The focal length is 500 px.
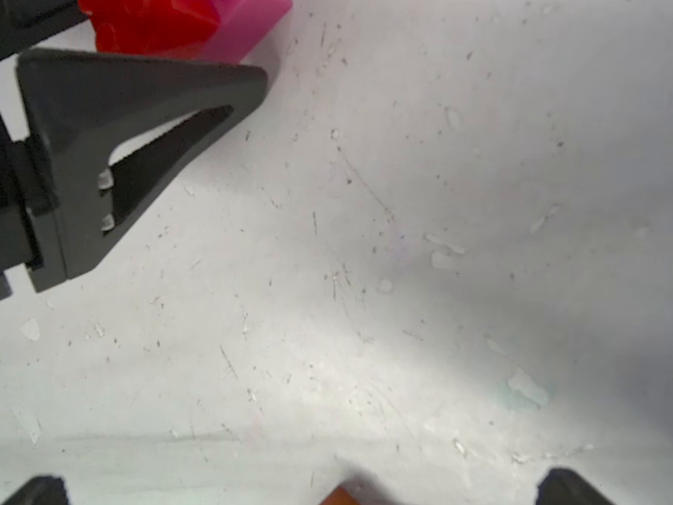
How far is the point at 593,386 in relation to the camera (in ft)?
0.42

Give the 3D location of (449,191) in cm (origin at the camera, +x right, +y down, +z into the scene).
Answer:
(3.0, -1.6, 14.1)

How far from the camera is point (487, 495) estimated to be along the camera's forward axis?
144 mm

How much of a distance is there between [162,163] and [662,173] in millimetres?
134

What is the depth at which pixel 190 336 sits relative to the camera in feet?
0.64

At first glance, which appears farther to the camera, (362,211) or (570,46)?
(362,211)

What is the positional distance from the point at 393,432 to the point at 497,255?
0.06 metres

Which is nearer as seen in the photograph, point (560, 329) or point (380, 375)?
point (560, 329)

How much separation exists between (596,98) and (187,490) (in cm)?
18.8

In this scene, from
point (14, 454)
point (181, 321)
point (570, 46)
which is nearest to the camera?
point (570, 46)

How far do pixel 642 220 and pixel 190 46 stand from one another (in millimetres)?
133

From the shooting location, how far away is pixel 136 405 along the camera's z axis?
0.699 ft

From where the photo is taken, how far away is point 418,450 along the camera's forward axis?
0.500 feet

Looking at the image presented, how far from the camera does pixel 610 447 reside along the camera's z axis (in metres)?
0.13

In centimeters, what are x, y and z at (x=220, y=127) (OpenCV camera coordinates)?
(-3.9, -3.9, 16.2)

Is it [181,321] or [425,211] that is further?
[181,321]

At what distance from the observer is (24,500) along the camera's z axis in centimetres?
8.4

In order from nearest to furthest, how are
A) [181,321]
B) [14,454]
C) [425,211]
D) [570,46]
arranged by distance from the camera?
[570,46] → [425,211] → [181,321] → [14,454]

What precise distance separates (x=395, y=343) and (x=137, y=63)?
4.09 inches

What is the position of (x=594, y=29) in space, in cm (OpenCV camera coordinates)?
(6.0, -4.9, 12.1)

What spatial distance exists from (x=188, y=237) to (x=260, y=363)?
0.174 ft

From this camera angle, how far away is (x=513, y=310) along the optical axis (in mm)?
136

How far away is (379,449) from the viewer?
0.520ft
